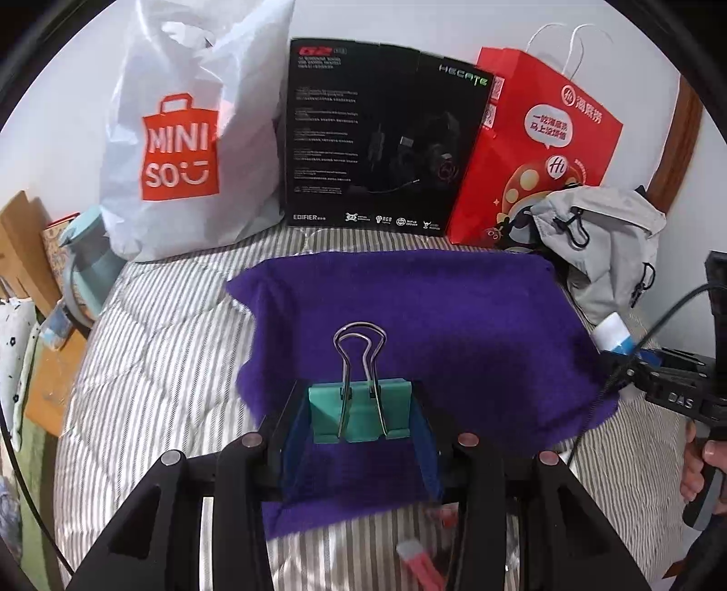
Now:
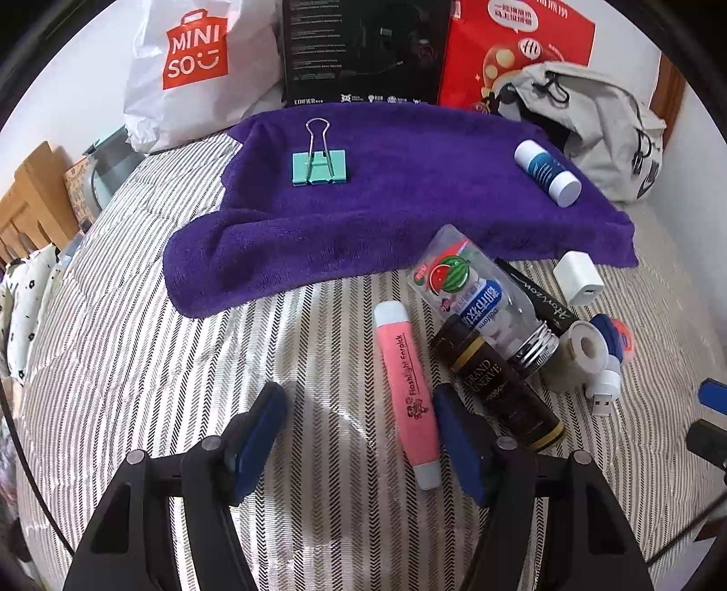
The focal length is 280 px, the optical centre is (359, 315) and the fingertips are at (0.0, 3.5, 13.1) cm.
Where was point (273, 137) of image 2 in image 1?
[281, 305]
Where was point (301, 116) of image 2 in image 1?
[312, 268]
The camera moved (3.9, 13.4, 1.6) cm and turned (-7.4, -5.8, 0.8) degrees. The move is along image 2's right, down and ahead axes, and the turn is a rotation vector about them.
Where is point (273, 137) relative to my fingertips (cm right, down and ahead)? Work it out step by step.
Match in image 1: (281, 305)
Lens distortion: too large to triangulate
Estimated depth ≈ 21.7 cm
Right of the camera ≈ -8.1 cm
Down from the camera ≈ -17.0 cm
Offset = (right, down, depth) − fingertips = (-8.1, -17.0, 21.7) − (0.0, 3.5, 13.1) = (-8.1, -20.5, 8.6) cm
If I closed now, would that point be between the fingertips? no
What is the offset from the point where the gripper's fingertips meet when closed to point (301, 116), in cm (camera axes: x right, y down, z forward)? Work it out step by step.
Match in image 1: (312, 268)
Lens distortion: too large to triangulate
Estimated depth ≈ 23.0 cm
Right of the camera ≈ -6.0 cm
Down from the camera ≈ -20.5 cm
Offset = (right, down, depth) − fingertips = (-6.0, -20.5, 23.0) − (0.0, 3.5, 13.1) = (-6.0, -24.0, 9.9) cm
If I closed now, would that point be between the fingertips? no
